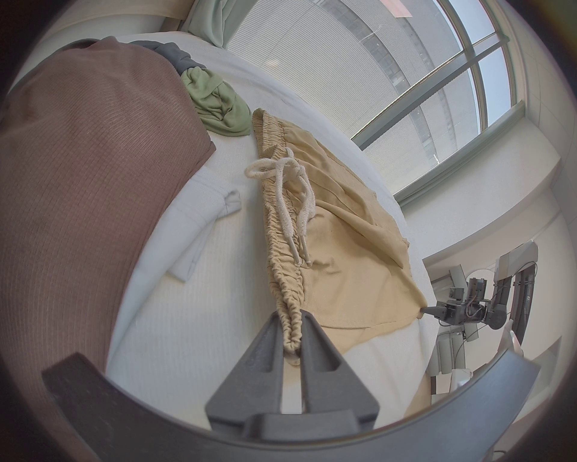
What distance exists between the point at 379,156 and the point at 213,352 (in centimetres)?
181.0

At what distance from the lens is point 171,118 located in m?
0.090

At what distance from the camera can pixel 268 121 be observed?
0.181m

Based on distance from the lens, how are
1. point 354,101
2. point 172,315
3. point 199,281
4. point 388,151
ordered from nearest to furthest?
point 172,315 → point 199,281 → point 354,101 → point 388,151

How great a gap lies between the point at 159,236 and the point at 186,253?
0.020 m

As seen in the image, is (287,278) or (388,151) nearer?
(287,278)

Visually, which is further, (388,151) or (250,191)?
(388,151)

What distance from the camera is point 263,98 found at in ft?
1.013

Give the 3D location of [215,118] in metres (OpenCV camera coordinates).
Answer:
(-0.088, -0.137, 0.153)

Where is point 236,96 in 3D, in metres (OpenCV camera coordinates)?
(-0.070, -0.179, 0.160)

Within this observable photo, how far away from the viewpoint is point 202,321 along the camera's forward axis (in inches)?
3.03

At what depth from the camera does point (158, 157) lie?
0.076 metres

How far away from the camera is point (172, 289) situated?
75 mm

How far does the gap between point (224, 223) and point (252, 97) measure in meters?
0.328

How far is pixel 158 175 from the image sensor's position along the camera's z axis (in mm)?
75

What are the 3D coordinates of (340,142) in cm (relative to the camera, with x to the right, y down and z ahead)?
(22.9, -39.5, 61.3)

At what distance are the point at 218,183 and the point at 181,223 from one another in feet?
0.165

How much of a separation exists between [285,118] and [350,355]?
452mm

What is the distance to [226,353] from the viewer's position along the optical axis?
2.93 inches

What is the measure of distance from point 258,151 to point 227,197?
0.105 m

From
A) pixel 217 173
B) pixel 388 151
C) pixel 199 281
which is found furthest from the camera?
pixel 388 151

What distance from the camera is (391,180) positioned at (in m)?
1.627

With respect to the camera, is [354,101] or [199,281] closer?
[199,281]
